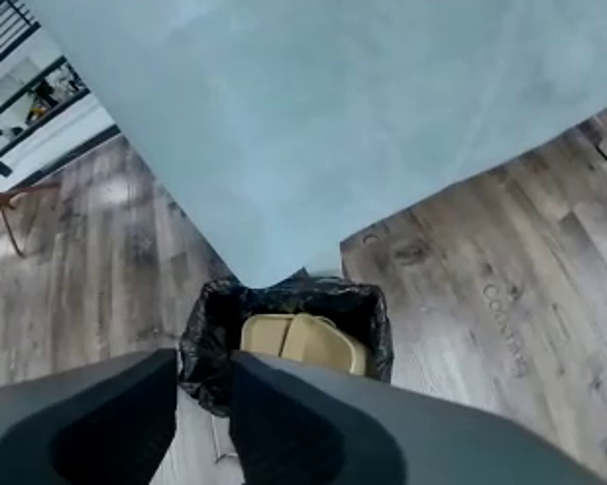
- How much further from the camera does the spot at (101, 193) appear to be than the spot at (427, 372)?
- 34.9 centimeters
- How much further from the camera does the spot at (81, 134) appear to be than the spot at (452, 211)?
- 30.4 centimeters
- How much further from the camera does the spot at (6, 185) appear to be than the spot at (466, 240)?
- 34.0 centimeters
- If I'm looking through this camera, how far away is the spot at (444, 238)?
- 71.6 centimeters
